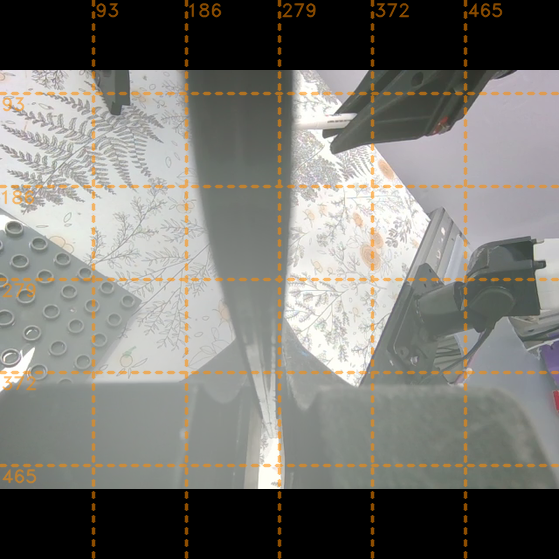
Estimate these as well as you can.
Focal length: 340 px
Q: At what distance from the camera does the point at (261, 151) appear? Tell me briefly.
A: 38 millimetres from the camera.
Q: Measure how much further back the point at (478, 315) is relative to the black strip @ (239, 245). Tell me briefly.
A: The point at (478, 315) sits 344 millimetres further back.
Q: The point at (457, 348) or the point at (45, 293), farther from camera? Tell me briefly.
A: The point at (457, 348) is farther.
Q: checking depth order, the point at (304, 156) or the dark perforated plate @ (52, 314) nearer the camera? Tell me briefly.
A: I'd say the dark perforated plate @ (52, 314).
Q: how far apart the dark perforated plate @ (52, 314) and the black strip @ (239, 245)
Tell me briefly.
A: I'd say 209 millimetres.
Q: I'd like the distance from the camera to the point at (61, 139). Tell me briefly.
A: Around 262 millimetres.
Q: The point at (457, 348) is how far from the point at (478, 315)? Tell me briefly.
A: It's about 127 millimetres.
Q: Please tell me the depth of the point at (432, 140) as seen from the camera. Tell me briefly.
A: 591 millimetres, roughly.
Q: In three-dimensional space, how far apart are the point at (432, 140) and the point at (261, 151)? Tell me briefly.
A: Around 663 millimetres, point to point.
